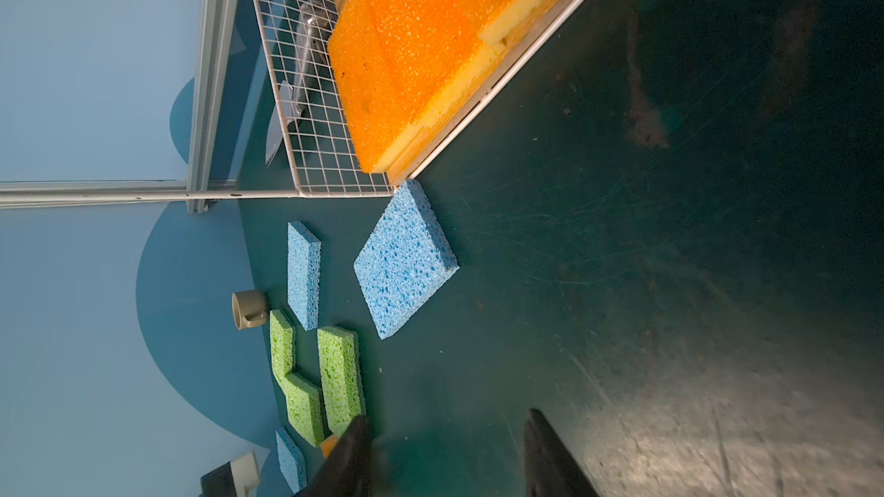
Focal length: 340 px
My fingers vs the green sponge @ (x=337, y=341): how far apart, left to right? 10.7 cm left
How far in front of the tool tip does the green sponge @ (x=337, y=341) sit along the approach axis, ignoring sideways offset? approximately 21.8 cm
